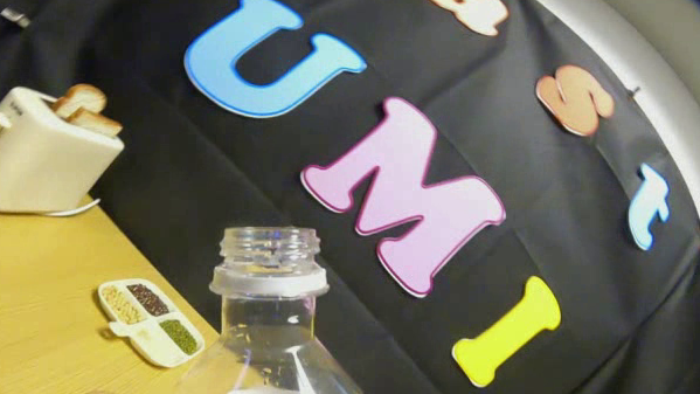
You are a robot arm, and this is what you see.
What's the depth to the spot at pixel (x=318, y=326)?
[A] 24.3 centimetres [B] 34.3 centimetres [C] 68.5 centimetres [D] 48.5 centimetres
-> C
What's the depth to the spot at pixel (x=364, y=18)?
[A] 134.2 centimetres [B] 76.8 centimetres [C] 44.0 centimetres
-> B
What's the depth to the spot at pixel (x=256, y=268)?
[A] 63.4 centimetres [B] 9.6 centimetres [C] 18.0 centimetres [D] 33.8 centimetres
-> B
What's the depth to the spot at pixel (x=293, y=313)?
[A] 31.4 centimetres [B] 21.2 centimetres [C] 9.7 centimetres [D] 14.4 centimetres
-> C
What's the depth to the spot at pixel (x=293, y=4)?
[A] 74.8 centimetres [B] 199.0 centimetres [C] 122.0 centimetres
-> A
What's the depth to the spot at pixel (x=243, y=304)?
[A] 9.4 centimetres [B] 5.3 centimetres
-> A
